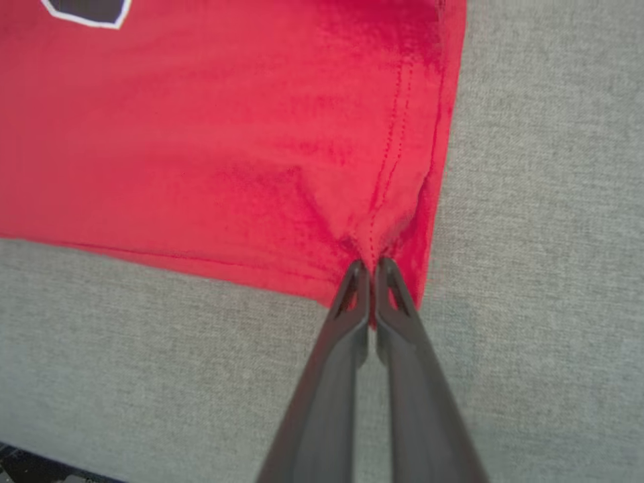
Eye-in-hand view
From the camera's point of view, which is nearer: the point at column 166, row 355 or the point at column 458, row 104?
the point at column 458, row 104
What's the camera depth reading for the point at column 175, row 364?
5.7 inches
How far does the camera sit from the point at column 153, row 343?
5.8 inches
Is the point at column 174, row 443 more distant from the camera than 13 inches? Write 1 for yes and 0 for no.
0
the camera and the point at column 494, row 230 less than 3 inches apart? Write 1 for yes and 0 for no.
0
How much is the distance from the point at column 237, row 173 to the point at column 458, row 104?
3.6 inches
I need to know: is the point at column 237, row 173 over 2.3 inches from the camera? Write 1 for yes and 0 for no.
1
